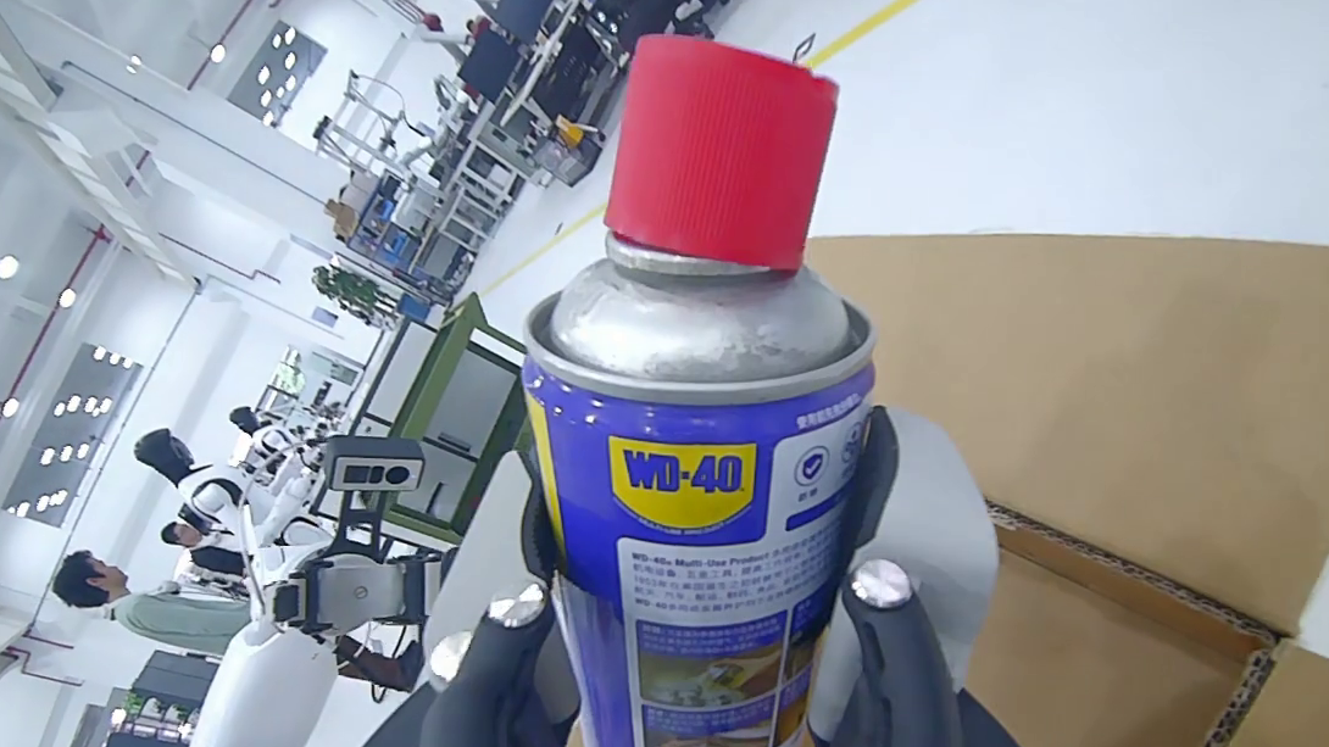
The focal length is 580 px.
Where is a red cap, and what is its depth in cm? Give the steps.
Position in the image: (726, 133)
Edge pixels: (696, 256), (742, 49)
Size in pixels = sqrt((742 - 696)**2 + (256 - 49)**2) = 212 px
Real size ~ 2.8 cm
Distance from the camera = focal length * real size / size in pixels = 580 * 2.8 / 212 = 7.7 cm
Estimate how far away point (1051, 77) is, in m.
1.414
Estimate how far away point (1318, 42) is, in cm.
92.2
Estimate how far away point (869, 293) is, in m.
0.332
